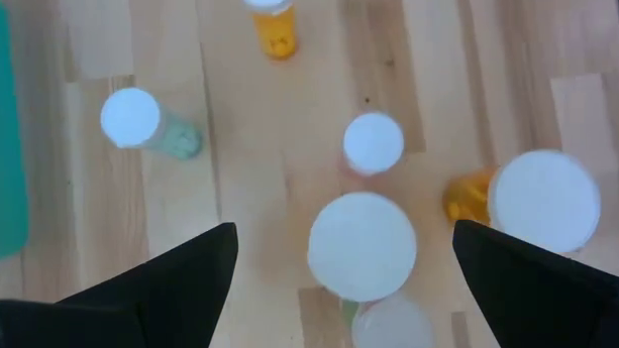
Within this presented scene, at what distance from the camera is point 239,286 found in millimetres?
199

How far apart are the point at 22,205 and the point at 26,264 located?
37 mm

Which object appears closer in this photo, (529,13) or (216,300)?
(216,300)

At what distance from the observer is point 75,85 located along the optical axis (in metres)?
0.210

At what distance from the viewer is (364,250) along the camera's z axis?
5.23 inches

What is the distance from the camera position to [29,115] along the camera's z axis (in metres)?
0.208

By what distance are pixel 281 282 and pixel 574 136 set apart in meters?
0.208

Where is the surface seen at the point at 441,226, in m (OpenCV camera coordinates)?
(0.082, 0.033, 0.201)

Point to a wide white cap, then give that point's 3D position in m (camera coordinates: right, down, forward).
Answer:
(364, 245), at (0.022, 0.029, 0.133)

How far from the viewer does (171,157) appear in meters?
0.206

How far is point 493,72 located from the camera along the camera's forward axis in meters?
0.210

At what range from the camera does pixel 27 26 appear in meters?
0.214

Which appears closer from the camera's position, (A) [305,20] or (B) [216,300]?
(B) [216,300]

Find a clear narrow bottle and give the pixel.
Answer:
(139, 121)

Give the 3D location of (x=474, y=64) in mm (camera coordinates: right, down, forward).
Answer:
(107, -71, 210)

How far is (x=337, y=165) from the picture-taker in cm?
20.5

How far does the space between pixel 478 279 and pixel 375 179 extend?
0.116 m

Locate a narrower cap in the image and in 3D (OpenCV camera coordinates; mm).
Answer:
(373, 142), at (28, -14, 142)

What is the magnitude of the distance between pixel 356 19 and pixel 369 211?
0.141m
